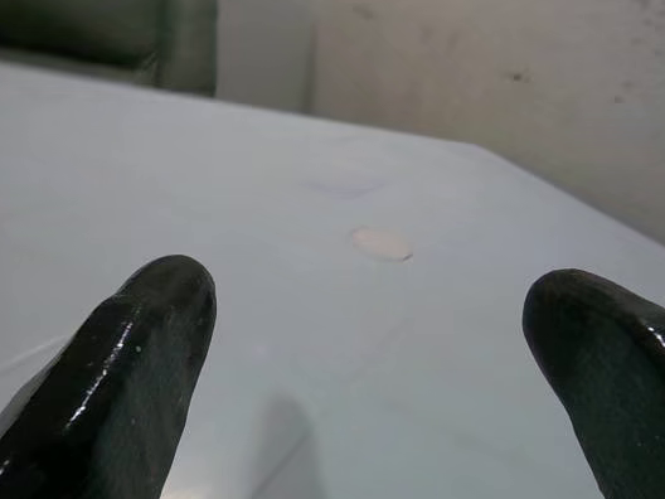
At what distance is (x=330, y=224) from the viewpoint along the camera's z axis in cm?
39.0

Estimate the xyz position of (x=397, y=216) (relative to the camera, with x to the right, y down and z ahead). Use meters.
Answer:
(0.057, -0.029, 0.443)

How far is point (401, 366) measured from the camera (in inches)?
9.95

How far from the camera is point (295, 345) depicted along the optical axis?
0.808ft

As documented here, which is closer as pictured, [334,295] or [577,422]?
[577,422]

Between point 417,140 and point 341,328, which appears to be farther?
point 417,140

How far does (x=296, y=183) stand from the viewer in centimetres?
45.5

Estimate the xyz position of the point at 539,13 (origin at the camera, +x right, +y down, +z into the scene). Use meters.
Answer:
(0.359, -0.409, 0.861)

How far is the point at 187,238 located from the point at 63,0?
98.6cm

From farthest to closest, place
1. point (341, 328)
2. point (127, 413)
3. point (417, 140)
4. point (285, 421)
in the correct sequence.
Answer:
1. point (417, 140)
2. point (341, 328)
3. point (285, 421)
4. point (127, 413)

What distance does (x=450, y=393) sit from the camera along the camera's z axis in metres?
0.242

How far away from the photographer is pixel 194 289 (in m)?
0.091

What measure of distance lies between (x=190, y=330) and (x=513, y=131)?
90.8cm

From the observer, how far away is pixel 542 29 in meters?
0.858

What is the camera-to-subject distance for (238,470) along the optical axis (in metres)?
0.176

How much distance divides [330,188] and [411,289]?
169 mm

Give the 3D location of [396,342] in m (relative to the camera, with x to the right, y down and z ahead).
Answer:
(0.034, 0.049, 0.270)

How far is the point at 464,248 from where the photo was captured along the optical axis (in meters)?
0.412

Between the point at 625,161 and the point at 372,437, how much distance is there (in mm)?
792

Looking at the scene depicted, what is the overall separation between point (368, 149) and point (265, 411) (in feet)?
1.649

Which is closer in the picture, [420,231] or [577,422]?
[577,422]

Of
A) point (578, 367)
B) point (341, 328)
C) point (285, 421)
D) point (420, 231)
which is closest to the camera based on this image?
point (578, 367)

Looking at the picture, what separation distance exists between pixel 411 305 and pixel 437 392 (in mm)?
77
